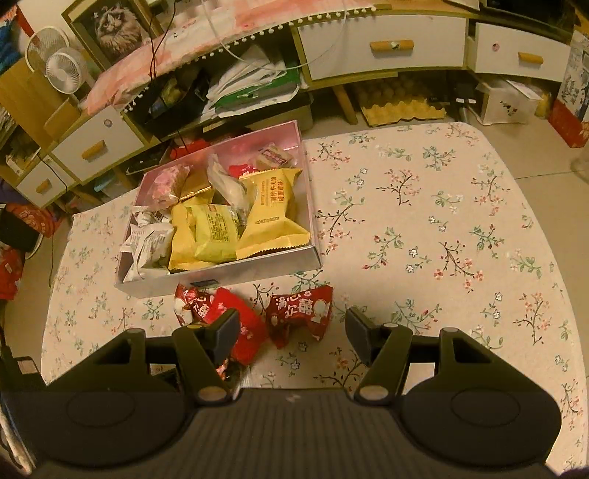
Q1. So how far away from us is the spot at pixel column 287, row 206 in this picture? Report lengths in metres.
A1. About 0.254 m

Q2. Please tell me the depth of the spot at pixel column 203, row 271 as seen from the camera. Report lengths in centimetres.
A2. About 25.8 cm

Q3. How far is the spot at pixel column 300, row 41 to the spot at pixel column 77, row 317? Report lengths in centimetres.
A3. About 74.3 cm

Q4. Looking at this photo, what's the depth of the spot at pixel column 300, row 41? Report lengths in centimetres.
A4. About 52.6 cm

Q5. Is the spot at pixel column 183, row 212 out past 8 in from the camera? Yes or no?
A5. Yes

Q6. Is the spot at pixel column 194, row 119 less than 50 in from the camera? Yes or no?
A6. Yes

